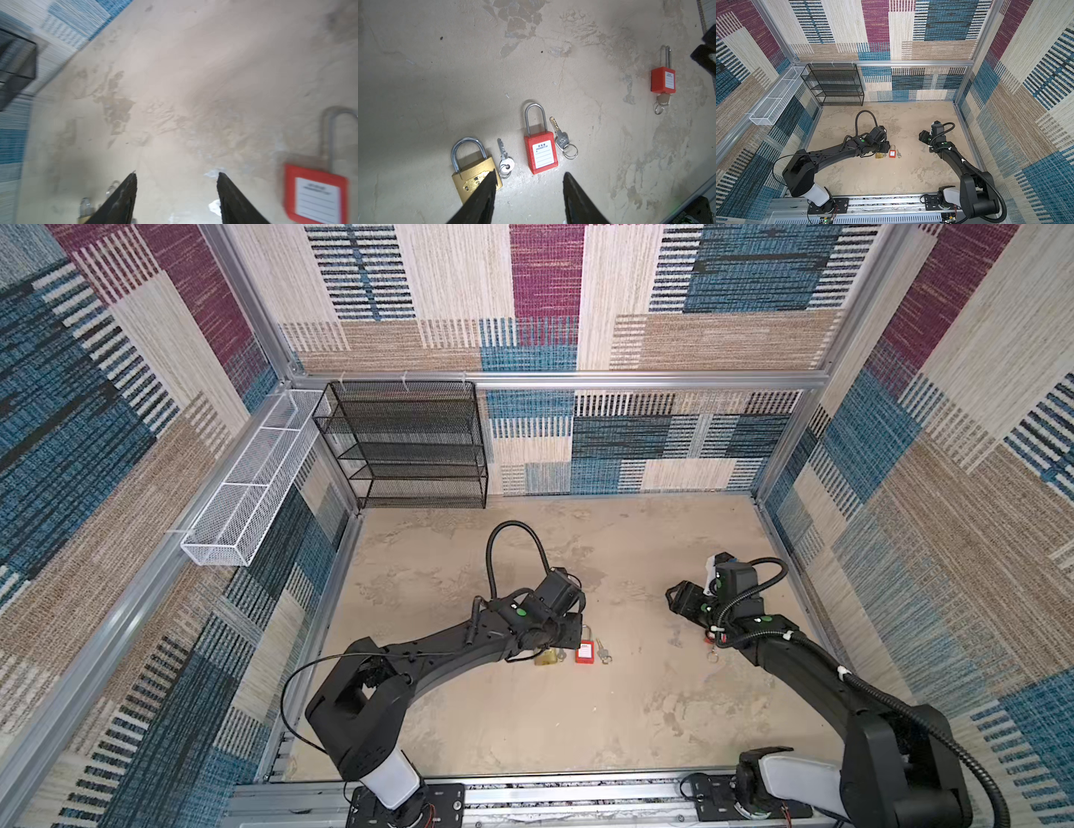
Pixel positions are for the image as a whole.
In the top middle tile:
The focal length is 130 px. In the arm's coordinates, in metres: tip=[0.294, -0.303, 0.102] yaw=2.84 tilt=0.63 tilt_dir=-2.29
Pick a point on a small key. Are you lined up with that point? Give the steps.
Small key: pixel (505, 161)
Going straight down, the gripper lands at: (511, 153)
Offset right in the picture ≈ -0.008 m
Offset up in the picture ≈ -0.009 m
Picture right, in the arm's axes = (cos(yaw), sin(yaw)) = (cos(2.84), sin(2.84)) = (-0.955, 0.297)
Picture up, in the arm's axes = (-sin(yaw), cos(yaw)) = (-0.297, -0.955)
Move = offset right × picture right + offset up × picture up = -0.008 × (-0.955, 0.297) + (-0.009) × (-0.297, -0.955) = (0.010, 0.006) m
New position = tip + move = (0.294, -0.303) + (0.010, 0.006) = (0.304, -0.297) m
Distance to move = √(0.010² + 0.006²) = 0.012 m
Lined up (within 0.02 m)? 0.012 < 0.02, so yes
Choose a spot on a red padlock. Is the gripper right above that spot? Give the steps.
Red padlock: pixel (541, 153)
Going straight down, the gripper lands at: (511, 153)
Offset right in the picture ≈ 0.037 m
Offset up in the picture ≈ 0.001 m
Picture right, in the arm's axes = (cos(yaw), sin(yaw)) = (cos(2.84), sin(2.84)) = (-0.955, 0.297)
Picture up, in the arm's axes = (-sin(yaw), cos(yaw)) = (-0.297, -0.955)
Move = offset right × picture right + offset up × picture up = 0.037 × (-0.955, 0.297) + 0.001 × (-0.297, -0.955) = (-0.036, 0.010) m
New position = tip + move = (0.294, -0.303) + (-0.036, 0.010) = (0.258, -0.293) m
Distance to move = √((-0.036)² + 0.010²) = 0.037 m
Lined up (within 0.02 m)? 0.037 ≥ 0.02, so no
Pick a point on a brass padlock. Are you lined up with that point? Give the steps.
Brass padlock: pixel (472, 174)
Going straight down, the gripper lands at: (511, 153)
Offset right in the picture ≈ -0.047 m
Offset up in the picture ≈ -0.016 m
Picture right, in the arm's axes = (cos(yaw), sin(yaw)) = (cos(2.84), sin(2.84)) = (-0.955, 0.297)
Picture up, in the arm's axes = (-sin(yaw), cos(yaw)) = (-0.297, -0.955)
Move = offset right × picture right + offset up × picture up = -0.047 × (-0.955, 0.297) + (-0.016) × (-0.297, -0.955) = (0.050, 0.001) m
New position = tip + move = (0.294, -0.303) + (0.050, 0.001) = (0.344, -0.302) m
Distance to move = √(0.050² + 0.001²) = 0.050 m
Lined up (within 0.02 m)? 0.050 ≥ 0.02, so no
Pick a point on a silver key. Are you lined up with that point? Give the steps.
Silver key: pixel (561, 139)
Going straight down, the gripper lands at: (511, 153)
Offset right in the picture ≈ 0.079 m
Offset up in the picture ≈ 0.016 m
Picture right, in the arm's axes = (cos(yaw), sin(yaw)) = (cos(2.84), sin(2.84)) = (-0.955, 0.297)
Picture up, in the arm's axes = (-sin(yaw), cos(yaw)) = (-0.297, -0.955)
Move = offset right × picture right + offset up × picture up = 0.079 × (-0.955, 0.297) + 0.016 × (-0.297, -0.955) = (-0.080, 0.008) m
New position = tip + move = (0.294, -0.303) + (-0.080, 0.008) = (0.214, -0.295) m
Distance to move = √((-0.080)² + 0.008²) = 0.080 m
Lined up (within 0.02 m)? 0.080 ≥ 0.02, so no
